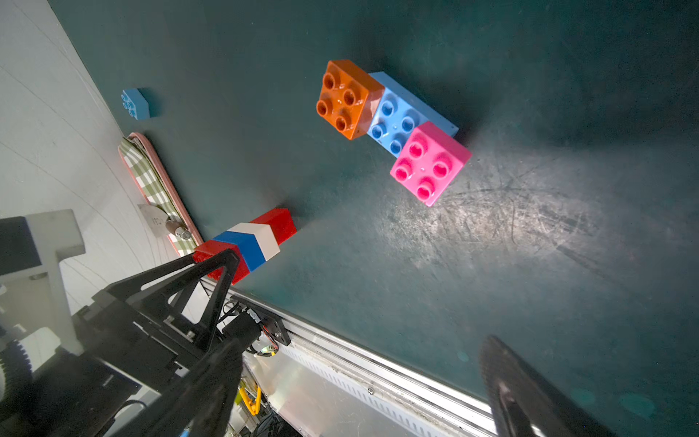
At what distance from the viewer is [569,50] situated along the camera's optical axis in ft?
0.376

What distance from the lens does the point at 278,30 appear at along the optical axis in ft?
0.672

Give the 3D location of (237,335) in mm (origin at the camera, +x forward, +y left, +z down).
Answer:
(493, 230, 225)

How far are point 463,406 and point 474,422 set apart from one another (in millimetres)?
19

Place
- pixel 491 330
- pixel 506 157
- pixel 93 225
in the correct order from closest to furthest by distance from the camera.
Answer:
pixel 506 157, pixel 491 330, pixel 93 225

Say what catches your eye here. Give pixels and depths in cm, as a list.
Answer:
- pink brick (429, 162): 13.5 cm
- pale blue brick (396, 121): 15.7 cm
- orange brick (347, 99): 14.6 cm

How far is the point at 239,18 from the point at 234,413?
4.447 feet

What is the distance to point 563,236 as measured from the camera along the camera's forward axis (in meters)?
0.146

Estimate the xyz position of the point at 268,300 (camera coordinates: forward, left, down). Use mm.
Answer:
(464, 159, 149)

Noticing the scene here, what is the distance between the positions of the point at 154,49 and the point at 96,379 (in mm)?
370

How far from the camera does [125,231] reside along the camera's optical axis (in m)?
0.600

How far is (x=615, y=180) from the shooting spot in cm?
12.3

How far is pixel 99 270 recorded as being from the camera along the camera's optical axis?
56.7cm

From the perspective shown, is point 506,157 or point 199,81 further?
point 199,81

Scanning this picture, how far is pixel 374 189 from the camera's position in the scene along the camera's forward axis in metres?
0.214

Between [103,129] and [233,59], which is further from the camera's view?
[103,129]

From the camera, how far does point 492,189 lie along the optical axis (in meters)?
0.159

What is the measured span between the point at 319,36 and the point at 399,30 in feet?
0.218
